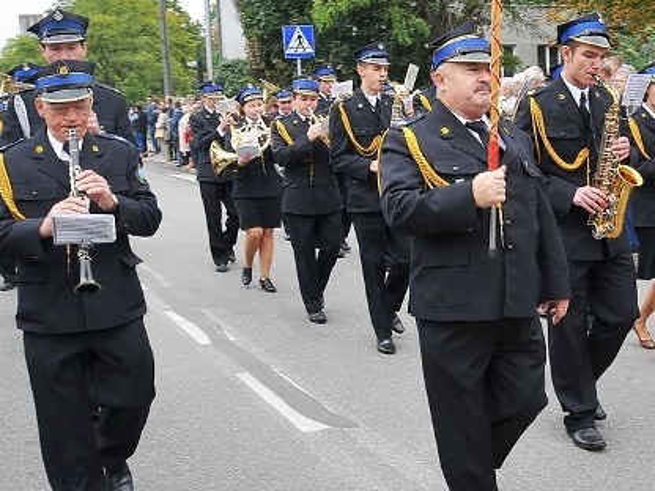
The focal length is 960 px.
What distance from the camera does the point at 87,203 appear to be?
4096mm

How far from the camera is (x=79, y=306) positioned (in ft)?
14.1

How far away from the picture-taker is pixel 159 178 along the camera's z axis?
25.8 m

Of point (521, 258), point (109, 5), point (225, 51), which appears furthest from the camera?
point (109, 5)

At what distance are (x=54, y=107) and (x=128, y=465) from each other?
200 centimetres

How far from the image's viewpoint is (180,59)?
70564 millimetres

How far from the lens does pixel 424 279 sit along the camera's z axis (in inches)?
157

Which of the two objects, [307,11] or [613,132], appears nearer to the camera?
[613,132]

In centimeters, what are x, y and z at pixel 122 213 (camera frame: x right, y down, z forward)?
(-90, -15, 436)

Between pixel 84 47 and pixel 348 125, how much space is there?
241 cm

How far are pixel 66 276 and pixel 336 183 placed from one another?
4.85 metres

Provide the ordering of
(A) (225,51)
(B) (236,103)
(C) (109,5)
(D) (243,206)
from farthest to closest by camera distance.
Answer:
(C) (109,5) → (A) (225,51) → (B) (236,103) → (D) (243,206)

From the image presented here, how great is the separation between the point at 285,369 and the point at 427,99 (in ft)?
9.44

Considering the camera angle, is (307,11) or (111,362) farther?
(307,11)

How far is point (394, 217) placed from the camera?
392 centimetres

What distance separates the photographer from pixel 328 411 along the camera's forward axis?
6100mm

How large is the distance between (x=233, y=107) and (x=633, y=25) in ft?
20.5

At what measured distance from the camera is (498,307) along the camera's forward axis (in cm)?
385

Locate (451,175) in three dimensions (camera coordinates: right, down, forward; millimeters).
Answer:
(520, -295, 3981)

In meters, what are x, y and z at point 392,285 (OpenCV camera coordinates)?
(0.54, 0.33, 7.89)

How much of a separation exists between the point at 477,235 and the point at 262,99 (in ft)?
25.6

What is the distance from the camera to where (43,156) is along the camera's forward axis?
4439 millimetres

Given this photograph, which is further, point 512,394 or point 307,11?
point 307,11
